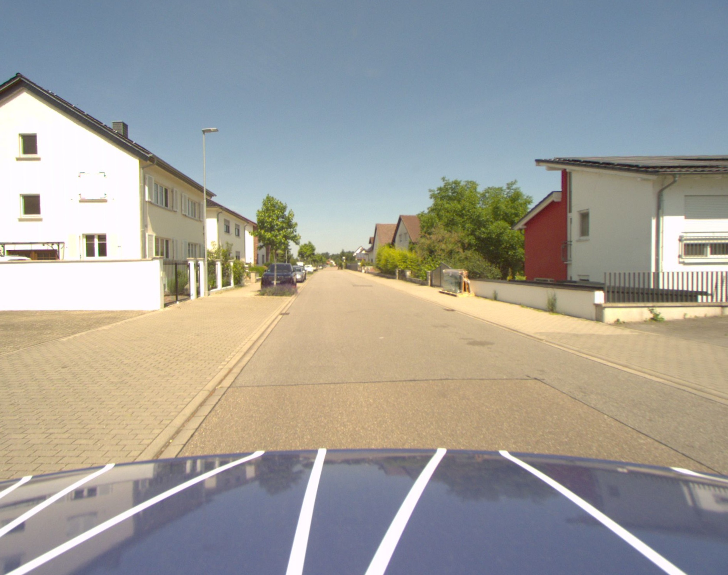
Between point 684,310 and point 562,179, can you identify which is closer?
point 684,310

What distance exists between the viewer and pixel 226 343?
7520 millimetres

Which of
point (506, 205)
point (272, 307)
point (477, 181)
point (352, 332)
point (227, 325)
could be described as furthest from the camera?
point (477, 181)

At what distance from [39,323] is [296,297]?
35.4 feet

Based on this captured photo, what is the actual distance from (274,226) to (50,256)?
1254cm

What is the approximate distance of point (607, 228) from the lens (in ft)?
48.1

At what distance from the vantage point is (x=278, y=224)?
18.3m

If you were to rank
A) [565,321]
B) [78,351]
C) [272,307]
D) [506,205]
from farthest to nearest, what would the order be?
[506,205] → [272,307] → [565,321] → [78,351]

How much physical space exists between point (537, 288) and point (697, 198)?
6.16m

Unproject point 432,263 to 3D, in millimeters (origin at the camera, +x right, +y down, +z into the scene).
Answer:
(4335, -1623, 24118)

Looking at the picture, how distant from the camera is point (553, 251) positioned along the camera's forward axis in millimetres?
18560

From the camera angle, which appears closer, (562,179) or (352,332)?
(352,332)

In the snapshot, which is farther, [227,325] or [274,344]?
[227,325]

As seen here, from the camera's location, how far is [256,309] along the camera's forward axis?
13.2 m

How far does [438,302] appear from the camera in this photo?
50.7 ft

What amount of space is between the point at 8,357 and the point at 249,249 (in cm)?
3813

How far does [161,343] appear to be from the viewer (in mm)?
7377

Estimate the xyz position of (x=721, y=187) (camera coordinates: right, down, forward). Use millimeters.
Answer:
(11628, -3326, 13071)

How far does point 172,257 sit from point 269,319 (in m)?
11.7

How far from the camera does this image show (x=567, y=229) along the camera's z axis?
17608 millimetres

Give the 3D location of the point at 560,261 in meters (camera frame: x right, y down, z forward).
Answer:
(9.18, -1.26, 18.08)

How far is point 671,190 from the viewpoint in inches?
506

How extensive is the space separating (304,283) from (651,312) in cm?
2376
